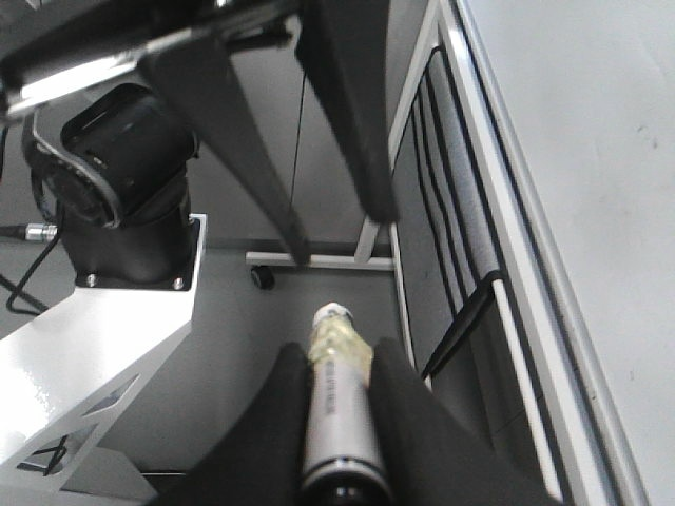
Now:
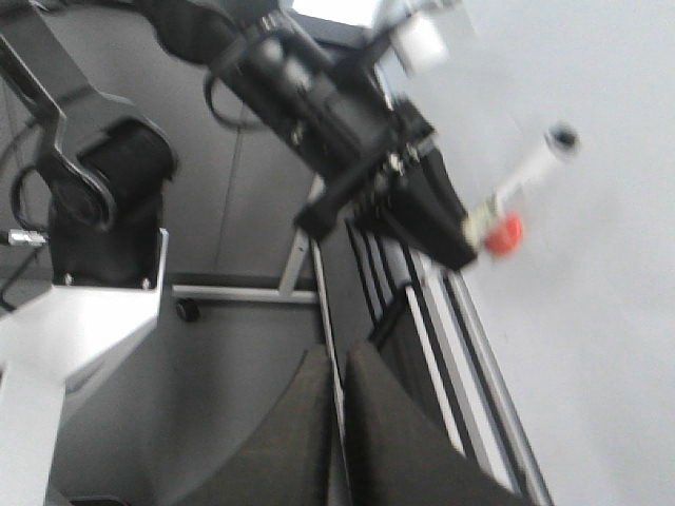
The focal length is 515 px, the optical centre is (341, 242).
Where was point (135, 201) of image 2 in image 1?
[144, 195]
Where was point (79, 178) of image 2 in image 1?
[68, 169]
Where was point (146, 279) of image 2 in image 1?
[177, 279]
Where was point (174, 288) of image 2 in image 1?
[247, 255]
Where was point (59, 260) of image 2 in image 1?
[78, 259]
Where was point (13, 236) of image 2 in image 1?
[30, 231]
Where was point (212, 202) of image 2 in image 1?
[279, 167]
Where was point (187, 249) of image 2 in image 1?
[258, 215]
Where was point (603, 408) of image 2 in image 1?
out of view
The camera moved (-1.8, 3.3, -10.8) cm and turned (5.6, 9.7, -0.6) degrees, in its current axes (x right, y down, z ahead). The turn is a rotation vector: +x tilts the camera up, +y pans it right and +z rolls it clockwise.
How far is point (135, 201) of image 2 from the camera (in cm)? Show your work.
Same point in image 1: (144, 195)
Lens distortion: small
With the camera's turn undone = (144, 195) rotated by (-5.6, -9.7, 0.6) degrees = (37, 241)
Shift in x = 37 - 135 = -98 px
Pixels from centre = 37 - 341 = -304 px
Depth = (focal length · move right - pixels from centre · move ahead) / shift = (515 · (-1.8) - (-304) · (-10.8)) / (-98) = (-927 - 3283.2) / (-98) = -4210.2 / (-98) = 43.0 cm
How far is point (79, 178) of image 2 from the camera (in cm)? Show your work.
Same point in image 1: (68, 169)
Lens distortion: small
With the camera's turn undone = (68, 169) rotated by (-5.6, -9.7, 0.6) degrees = (-52, 211)
Shift in x = -52 - 79 = -131 px
Pixels from centre = -52 - 341 = -393 px
Depth = (focal length · move right - pixels from centre · move ahead) / shift = (515 · (-1.8) - (-393) · (-10.8)) / (-131) = (-927 - 4244.4) / (-131) = -5171.4 / (-131) = 39.5 cm
